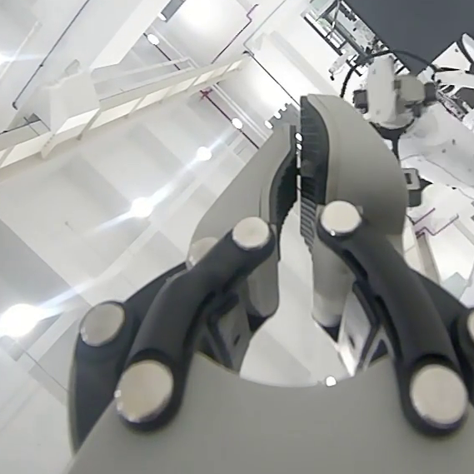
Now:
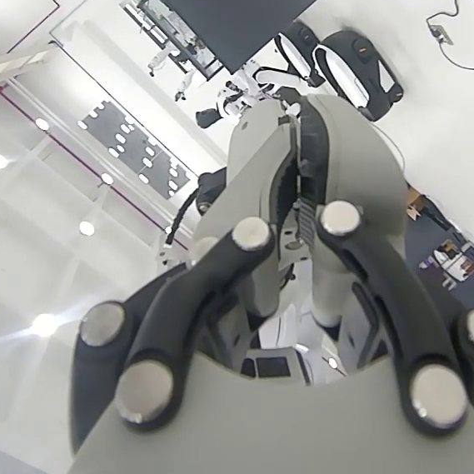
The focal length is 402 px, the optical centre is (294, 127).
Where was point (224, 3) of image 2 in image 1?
[411, 8]
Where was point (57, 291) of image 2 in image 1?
hidden
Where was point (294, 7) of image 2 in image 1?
out of view
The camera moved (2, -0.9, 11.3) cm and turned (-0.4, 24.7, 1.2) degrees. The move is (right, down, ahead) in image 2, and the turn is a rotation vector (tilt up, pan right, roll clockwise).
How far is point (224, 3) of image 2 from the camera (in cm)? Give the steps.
Match in image 1: (411, 8)
Lens distortion: small
Without the rotation = (411, 8) rotated by (0.4, -24.7, -1.2) degrees = (232, 8)
Shift in x = 232 - 224 = 8 px, too small to triangulate
Estimated depth ≈ 181.3 cm
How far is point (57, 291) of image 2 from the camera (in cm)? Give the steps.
Match in image 1: hidden, so can't triangulate
Estimated depth ≈ 465.5 cm
